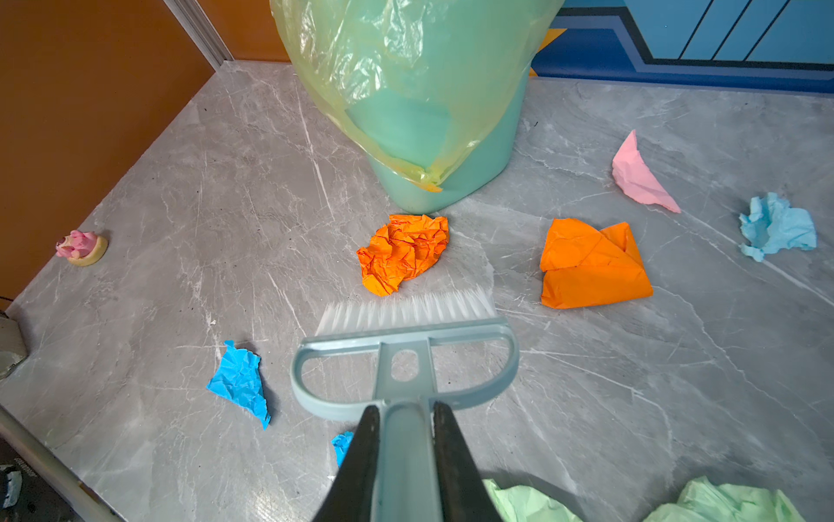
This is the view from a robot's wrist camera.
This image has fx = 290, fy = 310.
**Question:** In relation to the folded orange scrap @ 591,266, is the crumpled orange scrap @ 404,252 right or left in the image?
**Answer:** left

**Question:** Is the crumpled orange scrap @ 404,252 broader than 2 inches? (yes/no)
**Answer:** Yes.

